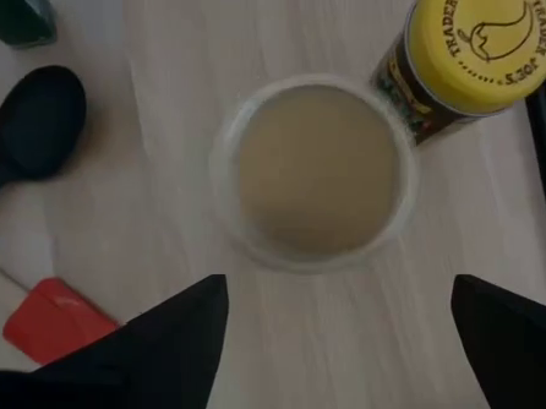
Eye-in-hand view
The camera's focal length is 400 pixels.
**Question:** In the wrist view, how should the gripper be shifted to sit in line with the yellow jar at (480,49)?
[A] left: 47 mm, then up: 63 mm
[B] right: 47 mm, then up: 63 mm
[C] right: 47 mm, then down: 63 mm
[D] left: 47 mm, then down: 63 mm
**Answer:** B

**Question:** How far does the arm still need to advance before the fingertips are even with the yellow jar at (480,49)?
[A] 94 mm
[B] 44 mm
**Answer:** B

